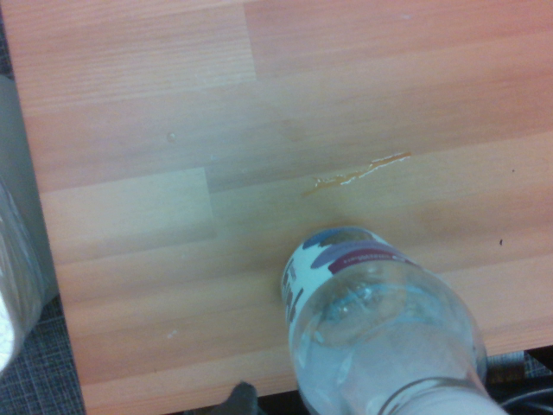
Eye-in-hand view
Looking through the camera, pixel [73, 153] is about 288 mm away.
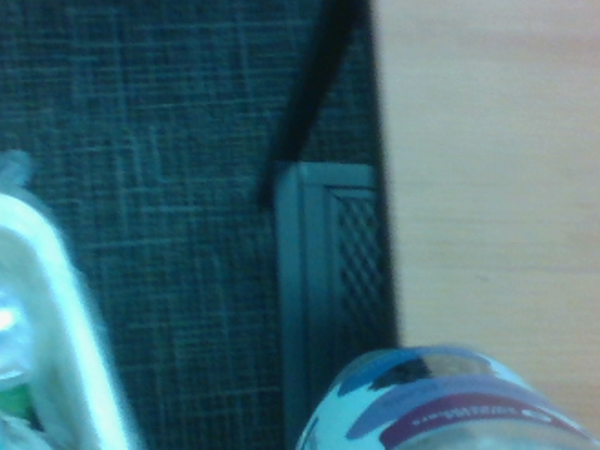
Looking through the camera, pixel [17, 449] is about 557 mm away.
